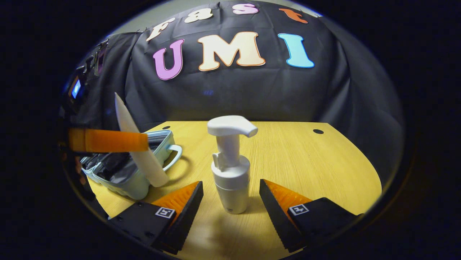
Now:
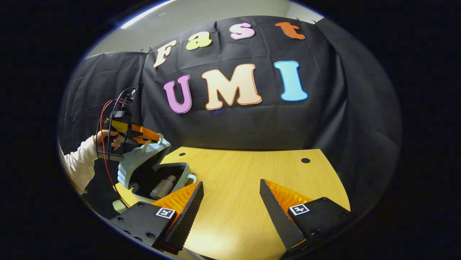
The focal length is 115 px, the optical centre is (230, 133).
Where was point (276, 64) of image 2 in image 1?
[279, 35]
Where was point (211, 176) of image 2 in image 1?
[202, 147]
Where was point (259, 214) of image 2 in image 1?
hidden
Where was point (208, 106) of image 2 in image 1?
[201, 67]
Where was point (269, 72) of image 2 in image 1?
[273, 40]
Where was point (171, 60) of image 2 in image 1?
[166, 32]
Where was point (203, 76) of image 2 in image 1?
[199, 40]
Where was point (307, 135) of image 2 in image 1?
[314, 107]
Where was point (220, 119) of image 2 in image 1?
[215, 82]
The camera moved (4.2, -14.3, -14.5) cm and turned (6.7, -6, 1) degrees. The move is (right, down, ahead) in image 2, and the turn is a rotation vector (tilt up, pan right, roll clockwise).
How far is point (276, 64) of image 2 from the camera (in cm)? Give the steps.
Same point in image 1: (279, 35)
Lens distortion: too large to triangulate
Depth by eye ≈ 56.6 cm
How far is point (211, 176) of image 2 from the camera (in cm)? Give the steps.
Same point in image 1: (202, 147)
Lens distortion: too large to triangulate
Depth by eye ≈ 56.8 cm
